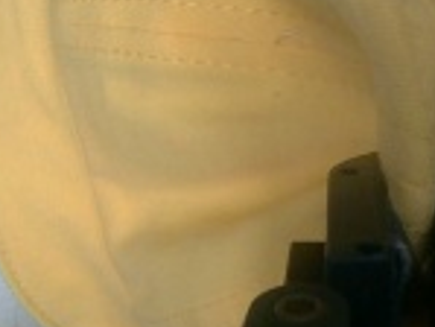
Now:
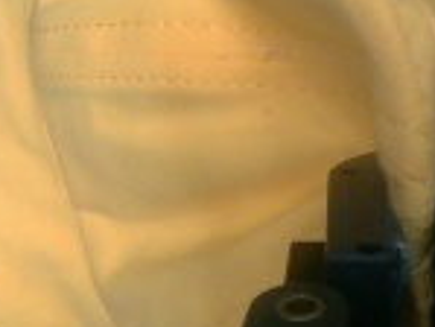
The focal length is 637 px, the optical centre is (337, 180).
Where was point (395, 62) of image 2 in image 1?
moved
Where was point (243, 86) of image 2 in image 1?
moved
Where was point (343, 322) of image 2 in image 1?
on the gripper
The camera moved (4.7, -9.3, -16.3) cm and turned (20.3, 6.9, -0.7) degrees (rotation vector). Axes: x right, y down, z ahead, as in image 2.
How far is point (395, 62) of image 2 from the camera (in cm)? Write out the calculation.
In image 1: it moved, so can't triangulate
Estimated depth ≈ 8.9 cm
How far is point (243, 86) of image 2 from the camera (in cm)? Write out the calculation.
In image 1: it moved, so can't triangulate
Estimated depth ≈ 13.3 cm
